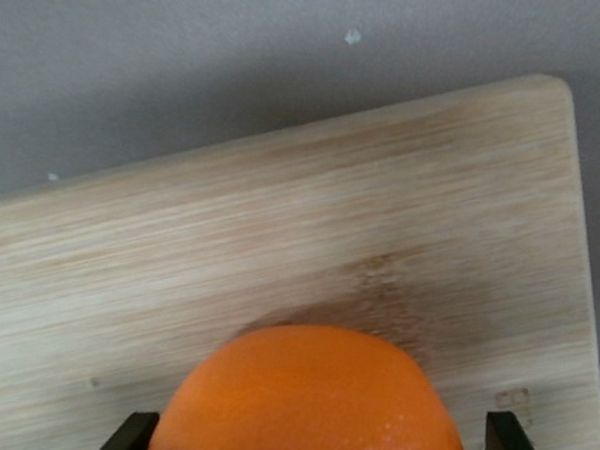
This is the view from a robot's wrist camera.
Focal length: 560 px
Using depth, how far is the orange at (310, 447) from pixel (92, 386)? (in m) Around 0.079 m, point to point.
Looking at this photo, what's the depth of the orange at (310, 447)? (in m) The orange at (310, 447) sits about 0.111 m away.
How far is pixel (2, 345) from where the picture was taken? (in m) Roughly 0.160 m from the viewpoint.
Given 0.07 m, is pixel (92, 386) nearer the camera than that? nope
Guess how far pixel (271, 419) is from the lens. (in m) 0.115 m.
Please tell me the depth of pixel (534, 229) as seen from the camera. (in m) Looks like 0.139 m.
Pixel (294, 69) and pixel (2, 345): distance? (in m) About 0.108 m.
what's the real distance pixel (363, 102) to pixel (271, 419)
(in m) approx 0.080 m
